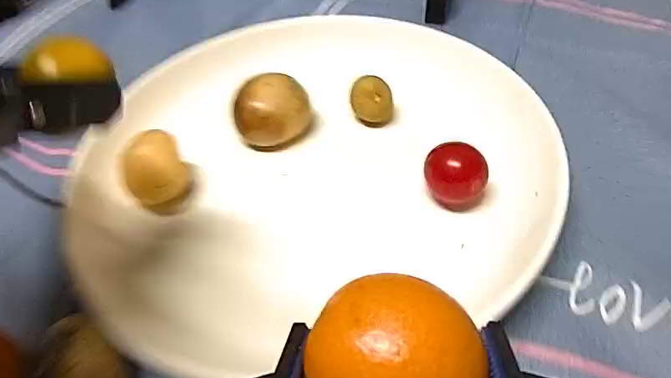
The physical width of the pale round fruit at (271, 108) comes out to 1.7 in.
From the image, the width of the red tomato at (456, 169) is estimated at 1.2 in.
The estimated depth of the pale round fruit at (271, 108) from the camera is 10.5 in.
